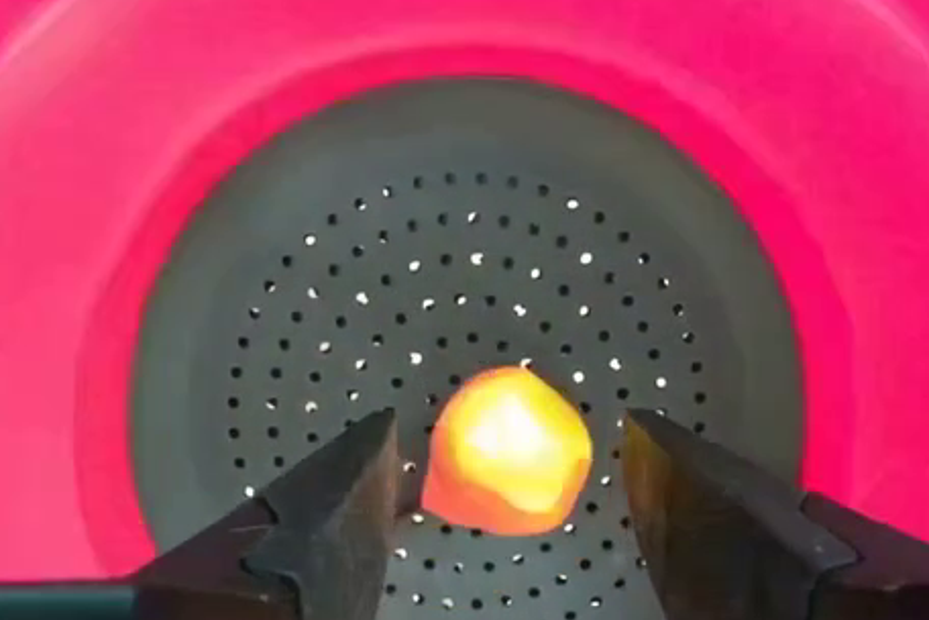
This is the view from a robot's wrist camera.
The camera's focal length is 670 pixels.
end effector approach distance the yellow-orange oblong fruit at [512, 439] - 0.010 metres.
